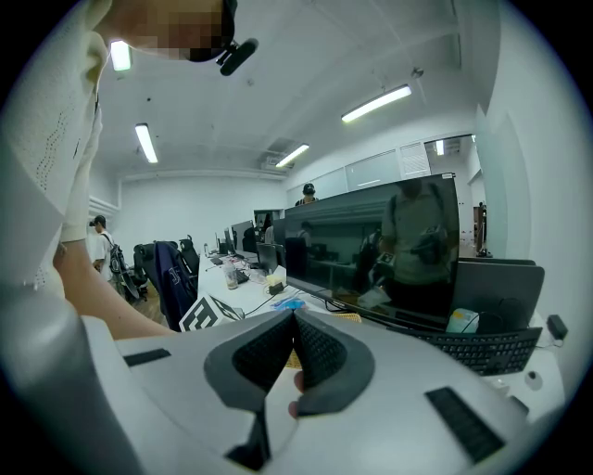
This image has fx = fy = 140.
depth reading for pixel (251, 127):
256 cm
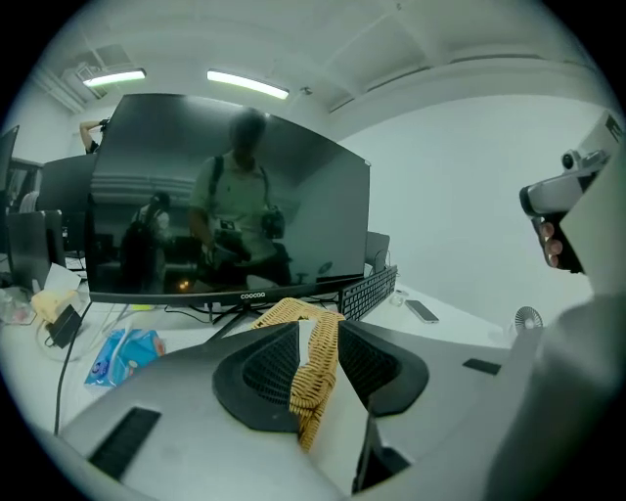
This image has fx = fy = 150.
depth reading for pixel (267, 219):
25 cm
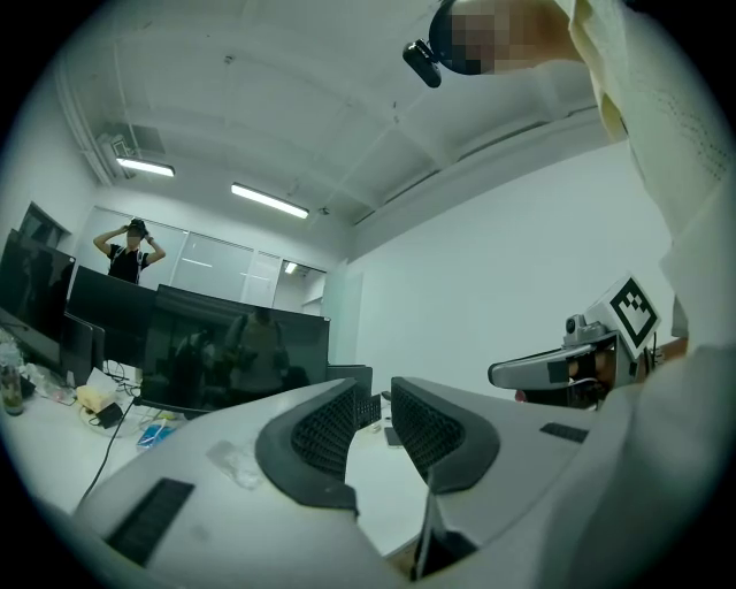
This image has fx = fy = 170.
depth reading for pixel (323, 305):
307 cm
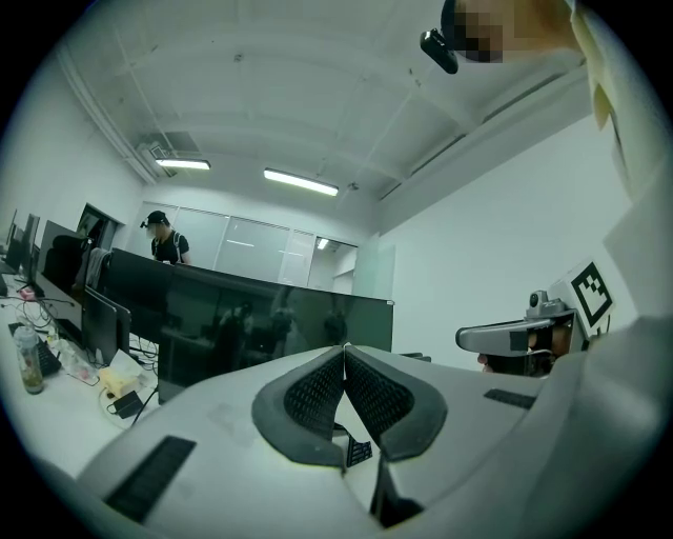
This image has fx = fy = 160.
depth reading for pixel (415, 140):
189 cm
